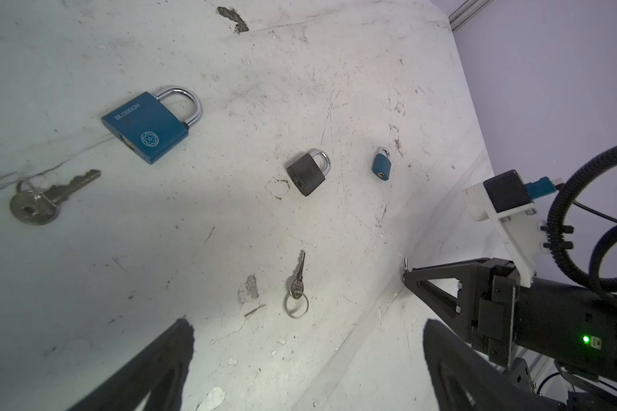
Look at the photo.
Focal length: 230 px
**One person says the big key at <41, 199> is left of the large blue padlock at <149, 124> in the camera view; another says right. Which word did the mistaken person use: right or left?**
right

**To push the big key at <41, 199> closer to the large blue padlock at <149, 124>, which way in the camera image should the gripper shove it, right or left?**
right

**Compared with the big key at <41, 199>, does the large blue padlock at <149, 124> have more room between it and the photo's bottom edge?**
yes

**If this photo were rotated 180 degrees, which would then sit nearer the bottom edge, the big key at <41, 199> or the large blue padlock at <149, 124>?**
the large blue padlock

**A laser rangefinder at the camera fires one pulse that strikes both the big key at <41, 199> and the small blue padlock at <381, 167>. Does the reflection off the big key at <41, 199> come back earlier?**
yes

